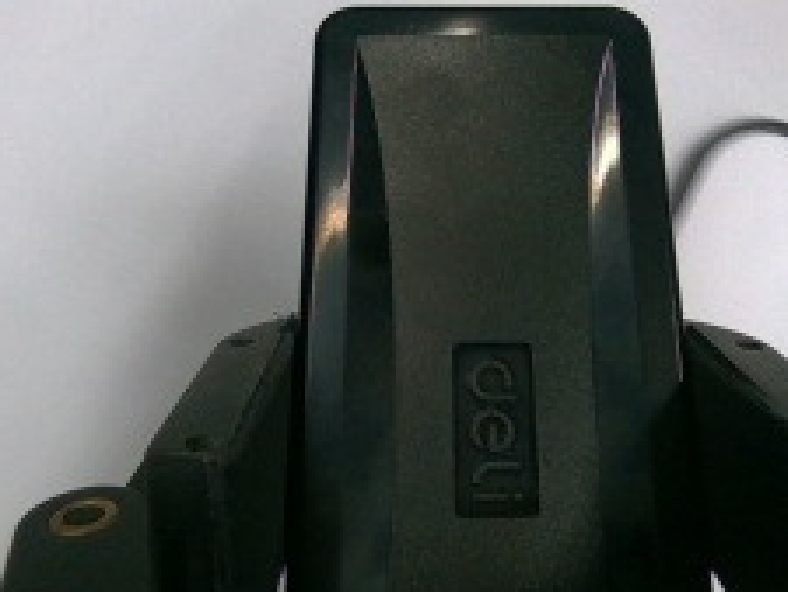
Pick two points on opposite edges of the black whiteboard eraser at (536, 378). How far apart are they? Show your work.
Physical span ≈ 4.2 cm
Endpoints: (302, 378), (681, 378)
Span in pixels = 681 − 302 = 379 px
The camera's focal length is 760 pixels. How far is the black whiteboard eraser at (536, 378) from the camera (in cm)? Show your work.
Distance = focal length × physical span / span in pixels = 760 × 4.2 / 379 = 8.4 cm
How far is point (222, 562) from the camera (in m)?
0.067
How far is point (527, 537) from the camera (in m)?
0.078
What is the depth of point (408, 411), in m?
0.081
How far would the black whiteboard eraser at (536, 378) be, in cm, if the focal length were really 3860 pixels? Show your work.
Distance = focal length × physical span / span in pixels = 3860 × 4.2 / 379 = 42.8 cm
